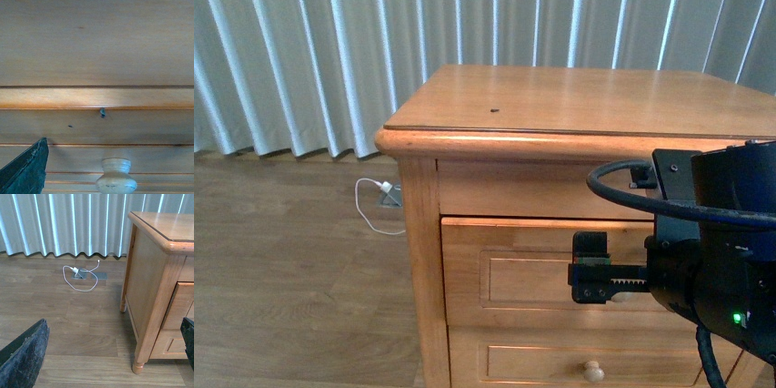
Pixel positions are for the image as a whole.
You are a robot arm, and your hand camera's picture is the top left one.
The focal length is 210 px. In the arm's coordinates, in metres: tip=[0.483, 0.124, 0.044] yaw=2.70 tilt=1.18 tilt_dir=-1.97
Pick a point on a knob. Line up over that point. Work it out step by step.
Knob: pixel (116, 182)
Going straight down, the gripper lands at: (128, 142)
Offset right in the picture ≈ -0.007 m
Offset up in the picture ≈ -0.012 m
Picture right, in the arm's axes = (cos(yaw), sin(yaw)) = (cos(2.70), sin(2.70)) = (-0.904, 0.427)
Picture up, in the arm's axes = (-sin(yaw), cos(yaw)) = (-0.427, -0.904)
Move = offset right × picture right + offset up × picture up = -0.007 × (-0.904, 0.427) + (-0.012) × (-0.427, -0.904) = (0.011, 0.008) m
Target = tip + move = (0.483, 0.124) + (0.011, 0.008) = (0.494, 0.132) m
Distance to move = √(0.011² + 0.008²) = 0.014 m
Already lined up (within 0.02 m)? 0.014 < 0.02, so yes
